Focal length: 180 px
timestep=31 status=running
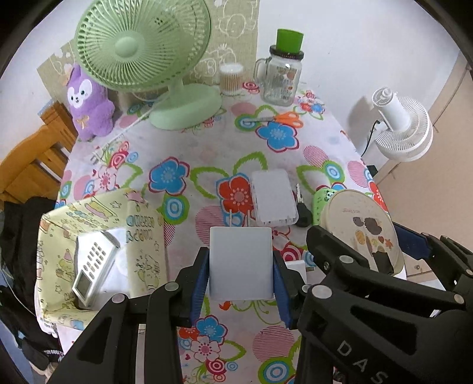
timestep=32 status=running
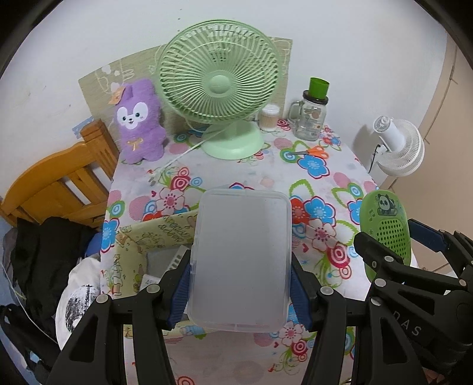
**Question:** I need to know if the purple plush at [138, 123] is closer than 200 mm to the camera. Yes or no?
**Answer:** no

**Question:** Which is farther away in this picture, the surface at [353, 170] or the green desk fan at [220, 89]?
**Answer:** the surface at [353, 170]

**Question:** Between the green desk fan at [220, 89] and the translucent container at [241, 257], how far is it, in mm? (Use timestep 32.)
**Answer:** 263 mm

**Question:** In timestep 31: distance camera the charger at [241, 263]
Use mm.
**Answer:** 101 mm

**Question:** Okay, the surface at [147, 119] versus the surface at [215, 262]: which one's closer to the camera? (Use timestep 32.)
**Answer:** the surface at [215, 262]

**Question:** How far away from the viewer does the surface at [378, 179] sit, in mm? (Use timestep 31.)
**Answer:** 1091 mm

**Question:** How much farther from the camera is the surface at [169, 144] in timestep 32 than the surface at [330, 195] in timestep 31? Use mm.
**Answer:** 212 mm

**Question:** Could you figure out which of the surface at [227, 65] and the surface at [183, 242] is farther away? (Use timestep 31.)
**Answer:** the surface at [227, 65]

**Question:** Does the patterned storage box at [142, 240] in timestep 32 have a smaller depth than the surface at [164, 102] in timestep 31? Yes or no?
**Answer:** yes

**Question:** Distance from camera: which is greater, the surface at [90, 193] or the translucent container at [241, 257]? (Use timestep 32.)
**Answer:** the surface at [90, 193]

